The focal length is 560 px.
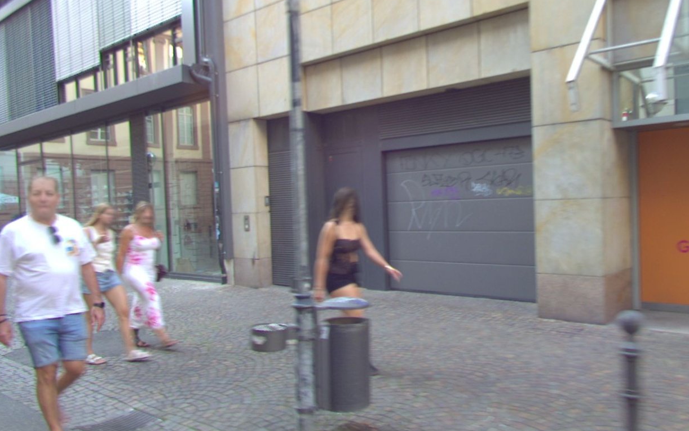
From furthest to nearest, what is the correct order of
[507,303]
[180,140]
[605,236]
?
[180,140]
[507,303]
[605,236]

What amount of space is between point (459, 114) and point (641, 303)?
3.60m

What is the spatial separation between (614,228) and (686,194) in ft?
3.58

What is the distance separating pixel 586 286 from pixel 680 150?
6.69 ft

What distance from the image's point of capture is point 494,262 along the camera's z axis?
26.5 feet

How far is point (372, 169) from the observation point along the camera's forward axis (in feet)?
31.2

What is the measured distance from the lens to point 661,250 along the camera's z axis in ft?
22.1

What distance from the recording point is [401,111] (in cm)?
905

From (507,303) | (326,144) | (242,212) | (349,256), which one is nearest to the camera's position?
(349,256)

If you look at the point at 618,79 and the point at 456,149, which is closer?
the point at 618,79

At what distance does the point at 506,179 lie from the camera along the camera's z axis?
7.77 meters

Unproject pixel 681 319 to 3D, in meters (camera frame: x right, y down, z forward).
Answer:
(4.12, 1.24, 6.48)

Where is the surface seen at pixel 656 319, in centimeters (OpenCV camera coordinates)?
(386, 125, 661)

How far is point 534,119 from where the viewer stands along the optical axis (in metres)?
6.71

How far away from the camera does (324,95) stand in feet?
31.6

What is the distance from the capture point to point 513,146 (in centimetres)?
782

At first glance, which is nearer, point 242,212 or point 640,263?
point 640,263

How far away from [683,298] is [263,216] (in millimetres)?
7144

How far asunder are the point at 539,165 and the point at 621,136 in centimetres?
108

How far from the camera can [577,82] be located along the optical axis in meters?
6.34

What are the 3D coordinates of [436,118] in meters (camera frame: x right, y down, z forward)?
(1.41, -1.43, 8.50)

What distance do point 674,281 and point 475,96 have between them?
3623 millimetres

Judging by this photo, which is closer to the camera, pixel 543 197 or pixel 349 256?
pixel 349 256
